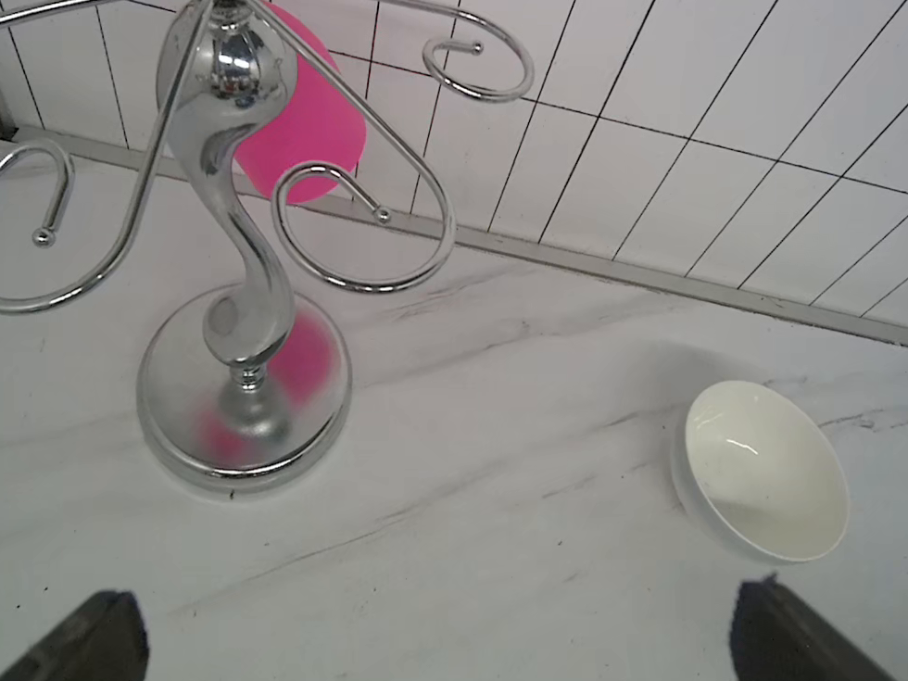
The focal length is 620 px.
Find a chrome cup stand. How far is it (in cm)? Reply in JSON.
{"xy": [244, 384], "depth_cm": 42.6}
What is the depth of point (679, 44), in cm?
45.0
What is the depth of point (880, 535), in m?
0.485
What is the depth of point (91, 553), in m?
0.374
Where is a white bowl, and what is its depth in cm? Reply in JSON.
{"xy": [756, 458], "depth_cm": 47.8}
